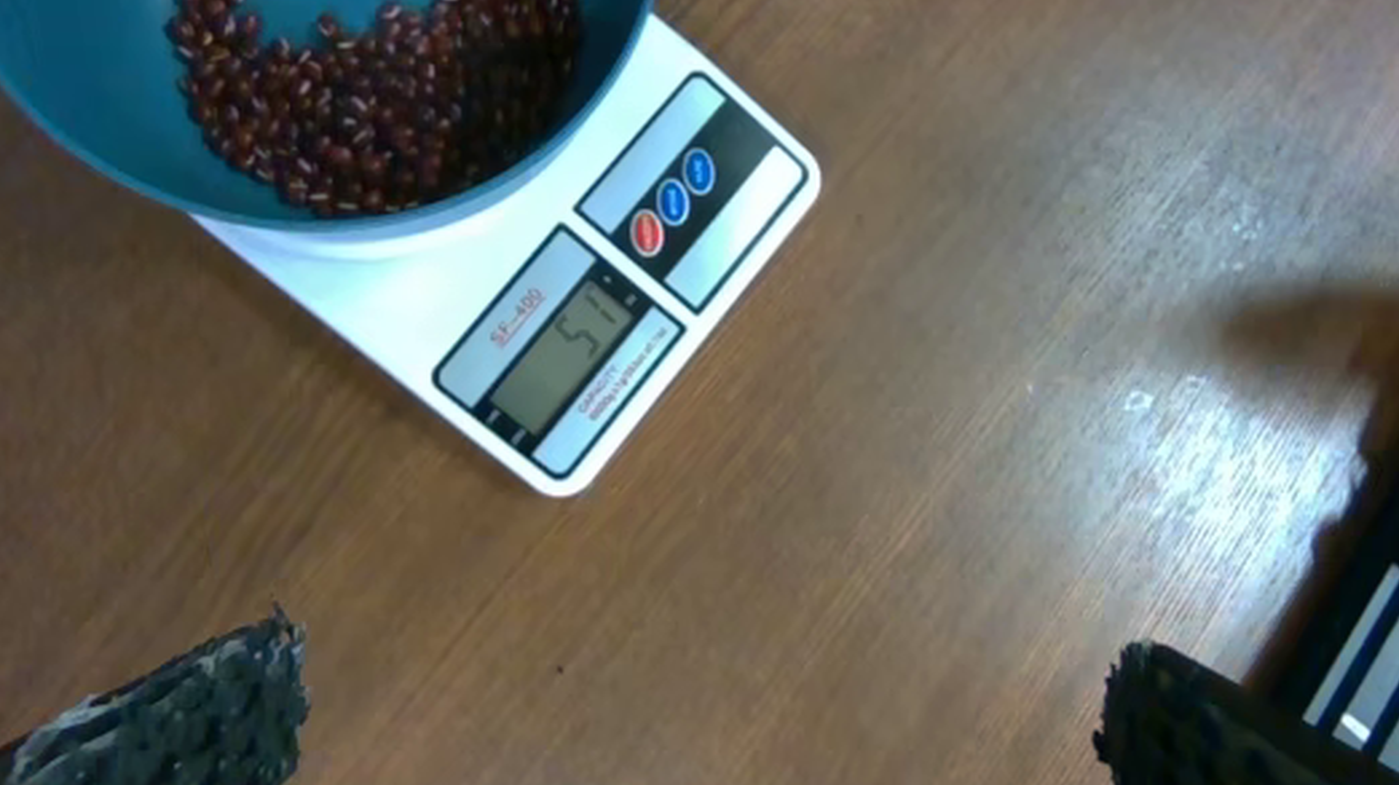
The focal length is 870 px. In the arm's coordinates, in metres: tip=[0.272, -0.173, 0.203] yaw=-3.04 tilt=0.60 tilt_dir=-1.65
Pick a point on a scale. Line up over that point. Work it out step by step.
Scale: at (537, 309)
Where the gripper would land: (642, 555)
Offset right in the picture ≈ -0.037 m
Offset up in the picture ≈ 0.081 m
Picture right, in the arm's axes = (cos(yaw), sin(yaw)) = (cos(-3.04), sin(-3.04)) = (-0.995, -0.101)
Picture up, in the arm's axes = (-sin(yaw), cos(yaw)) = (0.101, -0.995)
Move = offset right × picture right + offset up × picture up = -0.037 × (-0.995, -0.101) + 0.081 × (0.101, -0.995) = (0.045, -0.077) m
Goal = tip + move = (0.272, -0.173) + (0.045, -0.077) = (0.317, -0.250) m
Length of the move = √(0.045² + (-0.077)²) = 0.089 m
Already lined up (within 0.02 m)? 0.089 ≥ 0.02, so no
